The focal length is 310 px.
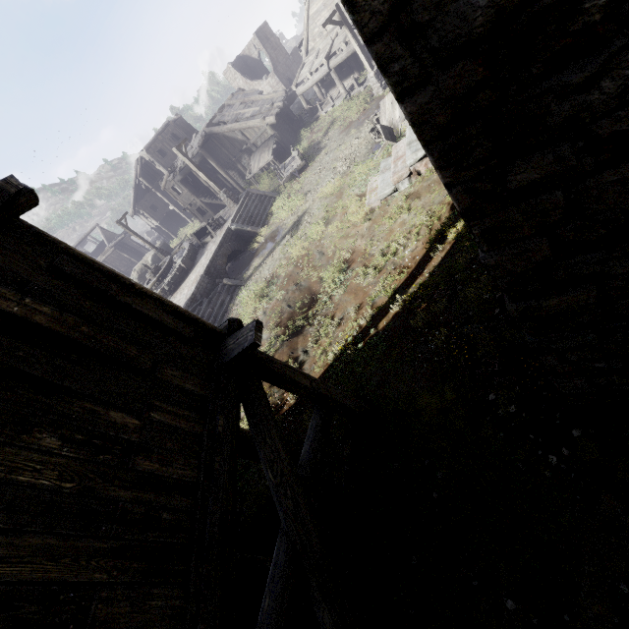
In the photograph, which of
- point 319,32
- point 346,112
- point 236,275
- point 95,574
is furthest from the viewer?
point 319,32

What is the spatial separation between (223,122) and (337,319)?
1059 inches

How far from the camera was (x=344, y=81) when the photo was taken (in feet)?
81.4

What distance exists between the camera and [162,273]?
20109 millimetres

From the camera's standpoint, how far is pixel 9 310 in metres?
2.52

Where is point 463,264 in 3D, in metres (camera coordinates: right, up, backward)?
(3.48, 1.16, -7.36)

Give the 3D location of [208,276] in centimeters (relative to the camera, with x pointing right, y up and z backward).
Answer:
(-579, 207, -1723)

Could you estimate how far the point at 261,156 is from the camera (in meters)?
25.6

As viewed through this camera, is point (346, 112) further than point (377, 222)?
Yes

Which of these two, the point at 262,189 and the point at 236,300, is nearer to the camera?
the point at 236,300

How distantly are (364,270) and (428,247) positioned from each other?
8.67 feet

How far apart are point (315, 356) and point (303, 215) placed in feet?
30.0

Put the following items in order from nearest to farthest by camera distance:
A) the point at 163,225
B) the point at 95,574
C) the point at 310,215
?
the point at 95,574, the point at 310,215, the point at 163,225

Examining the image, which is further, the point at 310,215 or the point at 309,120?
the point at 309,120

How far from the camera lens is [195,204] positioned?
3106 centimetres

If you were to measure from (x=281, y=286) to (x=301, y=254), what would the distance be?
1752 millimetres

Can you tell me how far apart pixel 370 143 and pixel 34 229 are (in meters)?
15.8

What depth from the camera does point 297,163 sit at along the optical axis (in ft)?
67.8

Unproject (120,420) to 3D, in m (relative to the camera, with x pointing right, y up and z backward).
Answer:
(-1.68, -0.91, -2.72)

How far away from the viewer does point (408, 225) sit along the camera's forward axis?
9.82 meters

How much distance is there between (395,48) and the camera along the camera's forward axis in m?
1.58

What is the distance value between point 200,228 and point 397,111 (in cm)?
1334

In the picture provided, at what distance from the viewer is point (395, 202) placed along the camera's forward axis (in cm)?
1136
